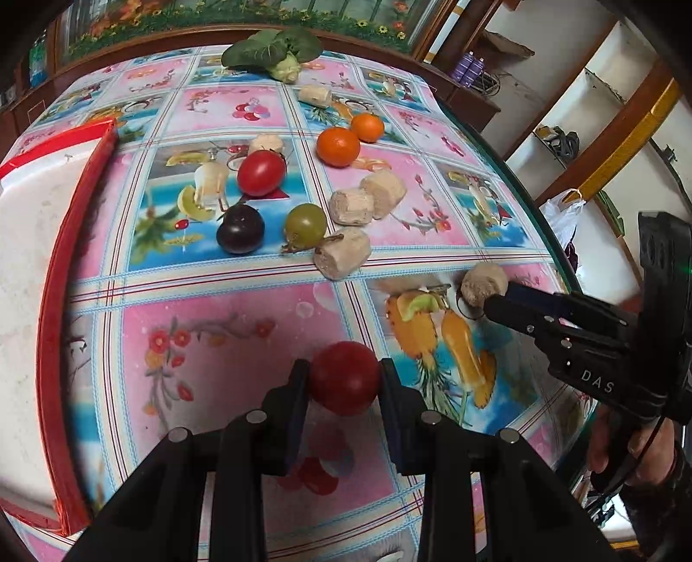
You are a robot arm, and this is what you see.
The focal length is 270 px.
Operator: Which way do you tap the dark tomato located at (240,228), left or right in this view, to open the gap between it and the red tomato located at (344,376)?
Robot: Left.
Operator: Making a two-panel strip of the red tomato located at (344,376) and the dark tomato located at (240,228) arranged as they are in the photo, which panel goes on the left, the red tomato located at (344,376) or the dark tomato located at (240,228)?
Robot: The dark tomato.
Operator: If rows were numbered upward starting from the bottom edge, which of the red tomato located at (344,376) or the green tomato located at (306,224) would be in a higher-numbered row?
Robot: The green tomato.
